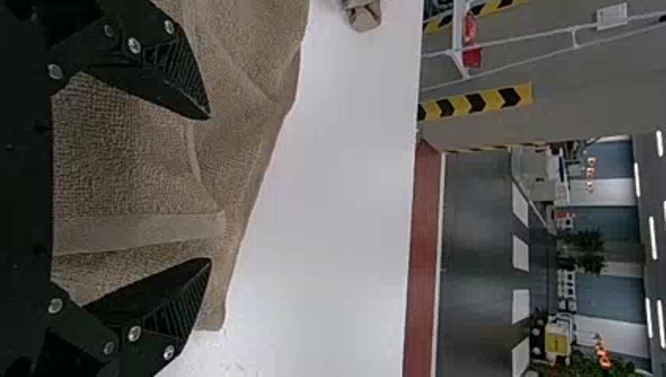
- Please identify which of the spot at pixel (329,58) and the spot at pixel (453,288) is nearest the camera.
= spot at pixel (329,58)
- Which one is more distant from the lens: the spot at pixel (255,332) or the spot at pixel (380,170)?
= spot at pixel (380,170)
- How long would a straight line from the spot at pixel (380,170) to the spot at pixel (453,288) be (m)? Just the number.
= 3.12
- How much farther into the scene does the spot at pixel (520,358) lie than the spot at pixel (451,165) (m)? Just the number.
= 2.68
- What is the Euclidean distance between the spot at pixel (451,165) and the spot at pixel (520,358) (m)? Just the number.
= 4.72
